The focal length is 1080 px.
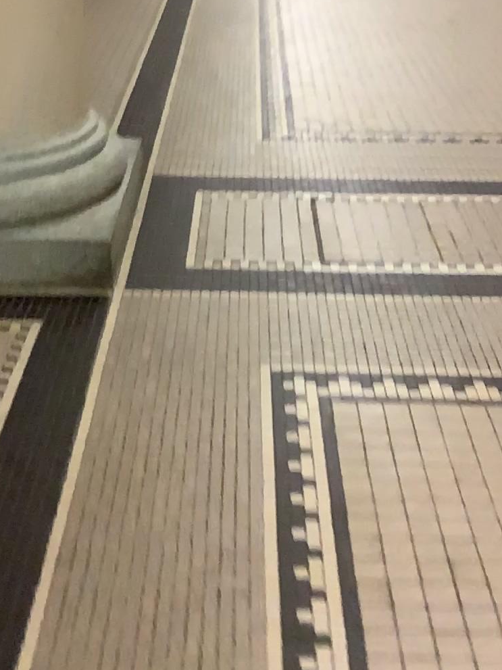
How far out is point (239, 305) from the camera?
7.17 ft

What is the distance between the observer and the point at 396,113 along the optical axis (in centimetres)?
345

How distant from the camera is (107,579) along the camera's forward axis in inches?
57.9

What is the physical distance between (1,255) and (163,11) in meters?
2.69

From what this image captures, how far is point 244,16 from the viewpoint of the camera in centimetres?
455

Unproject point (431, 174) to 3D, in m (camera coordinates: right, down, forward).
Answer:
(0.49, -0.44, 2.93)

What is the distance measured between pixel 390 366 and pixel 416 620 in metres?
0.64

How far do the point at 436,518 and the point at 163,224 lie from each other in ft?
3.90

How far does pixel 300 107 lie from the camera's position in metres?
3.47

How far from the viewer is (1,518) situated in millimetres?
1584

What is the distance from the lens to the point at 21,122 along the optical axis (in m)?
2.25

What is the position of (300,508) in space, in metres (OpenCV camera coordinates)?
(0.07, 0.25, 1.62)

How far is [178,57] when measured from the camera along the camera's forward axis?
399 cm

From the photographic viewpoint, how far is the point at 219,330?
209 cm

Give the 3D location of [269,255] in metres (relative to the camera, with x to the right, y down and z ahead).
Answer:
(0.04, -0.18, 2.41)
